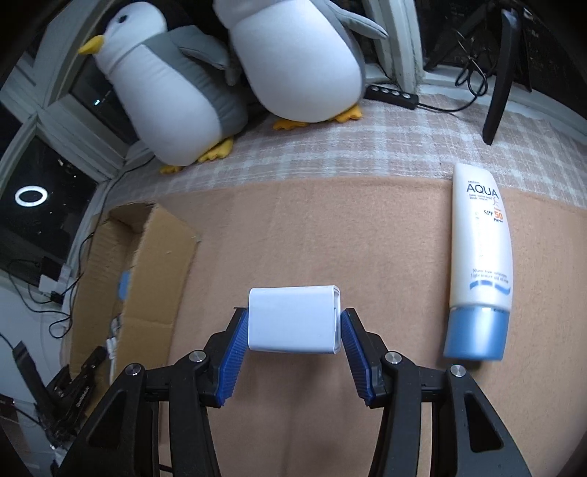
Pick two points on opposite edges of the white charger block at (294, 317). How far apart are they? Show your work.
True size ≈ 3.3 cm
Opposite edges: (294, 287), (294, 352)
Size in pixels = 352 − 287 = 65 px
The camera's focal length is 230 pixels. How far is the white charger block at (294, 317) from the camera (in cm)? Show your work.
Depth = focal length × true size / size in pixels = 230 × 3.3 / 65 = 11.7 cm
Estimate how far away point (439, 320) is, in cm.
12.1
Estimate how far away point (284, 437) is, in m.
0.125
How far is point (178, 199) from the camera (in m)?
0.271
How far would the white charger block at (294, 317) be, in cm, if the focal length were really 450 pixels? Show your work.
Depth = focal length × true size / size in pixels = 450 × 3.3 / 65 = 22.8 cm
